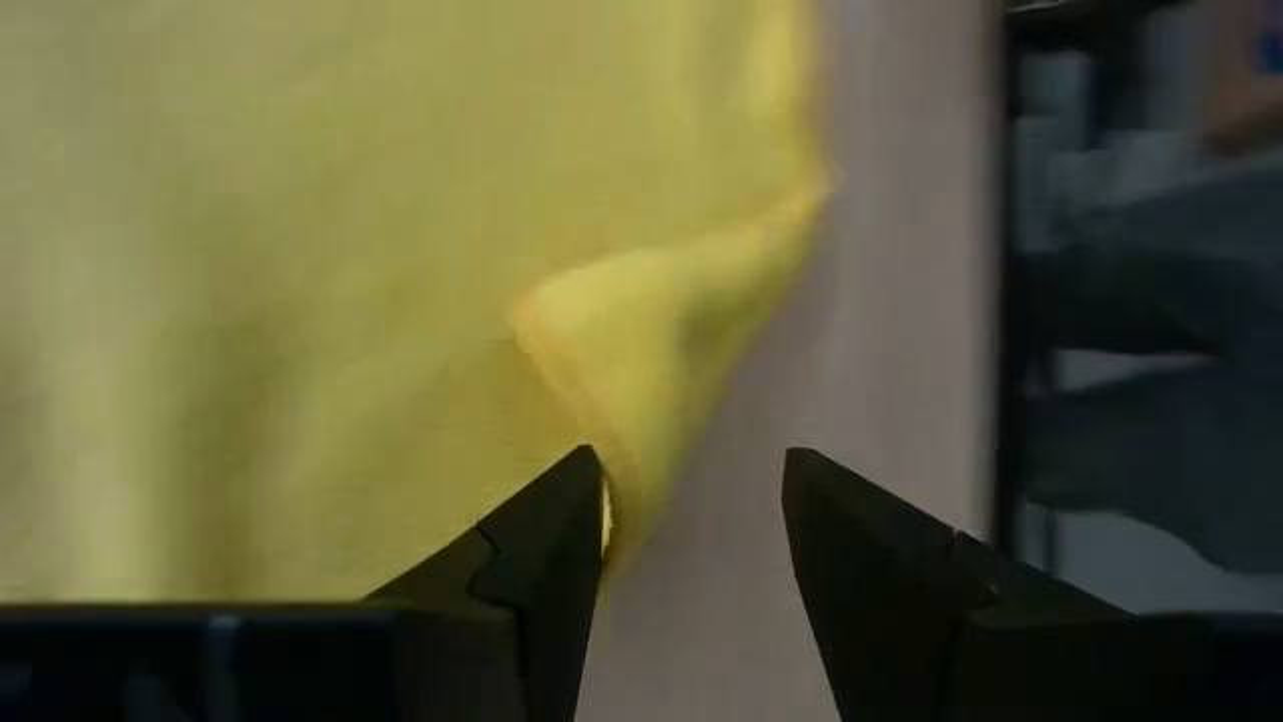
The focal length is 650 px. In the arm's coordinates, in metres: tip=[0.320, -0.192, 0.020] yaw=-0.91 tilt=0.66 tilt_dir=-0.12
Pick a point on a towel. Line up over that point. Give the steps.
Towel: at (642, 343)
Spot straight below the gripper: (622, 471)
Error right in the image ≈ 0.004 m
Error up in the image ≈ 0.027 m
Image right, in the arm's axes = (cos(yaw), sin(yaw)) = (cos(-0.91), sin(-0.91)) = (0.614, -0.790)
Image up, in the arm's axes = (-sin(yaw), cos(yaw)) = (0.790, 0.614)
Move = error right * image right + error up * image up = 0.004 * (0.614, -0.790) + 0.027 * (0.790, 0.614) = (0.024, 0.013) m
Goal = tip + move = (0.320, -0.192) + (0.024, 0.013) = (0.344, -0.179) m
Distance to move = sqrt(0.024^2 + 0.013^2) = 0.027 m
Already lined up (within 0.02 m)? 0.027 >= 0.02, so no
